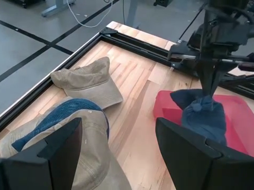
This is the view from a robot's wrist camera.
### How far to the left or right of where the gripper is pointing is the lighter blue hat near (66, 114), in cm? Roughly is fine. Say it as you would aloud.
Ten centimetres left

